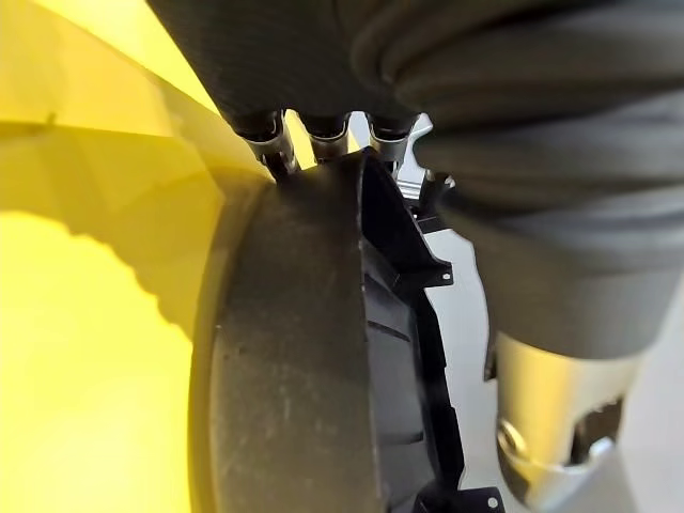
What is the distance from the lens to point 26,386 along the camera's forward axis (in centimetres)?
7.5

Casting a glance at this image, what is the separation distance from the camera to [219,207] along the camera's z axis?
13.9 centimetres

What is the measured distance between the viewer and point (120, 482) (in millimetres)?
89

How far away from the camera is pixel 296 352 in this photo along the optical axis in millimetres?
101

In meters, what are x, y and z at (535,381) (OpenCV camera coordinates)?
(0.038, 0.022, 0.069)

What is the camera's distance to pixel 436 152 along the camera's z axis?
0.202ft

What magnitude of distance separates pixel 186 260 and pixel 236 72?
2.71 inches

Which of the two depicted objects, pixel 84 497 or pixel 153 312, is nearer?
pixel 84 497

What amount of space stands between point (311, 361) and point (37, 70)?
0.11m

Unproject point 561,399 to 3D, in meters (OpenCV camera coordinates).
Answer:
(0.042, 0.025, 0.067)

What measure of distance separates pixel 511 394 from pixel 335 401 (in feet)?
0.14

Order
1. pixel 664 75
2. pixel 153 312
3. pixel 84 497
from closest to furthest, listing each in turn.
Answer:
pixel 664 75 < pixel 84 497 < pixel 153 312

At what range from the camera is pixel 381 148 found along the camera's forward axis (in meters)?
0.13

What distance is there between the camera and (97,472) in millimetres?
85

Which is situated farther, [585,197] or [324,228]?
[324,228]

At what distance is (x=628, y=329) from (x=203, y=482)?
0.12 meters

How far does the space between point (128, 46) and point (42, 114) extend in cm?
4.7

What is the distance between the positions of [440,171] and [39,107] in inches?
4.08

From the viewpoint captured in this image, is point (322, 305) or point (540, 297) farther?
point (322, 305)

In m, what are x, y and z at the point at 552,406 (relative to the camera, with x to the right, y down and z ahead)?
(0.042, 0.027, 0.070)

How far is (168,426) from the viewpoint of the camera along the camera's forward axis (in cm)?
10.3

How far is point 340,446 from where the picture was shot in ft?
0.28

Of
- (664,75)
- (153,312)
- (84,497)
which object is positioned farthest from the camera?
(153,312)
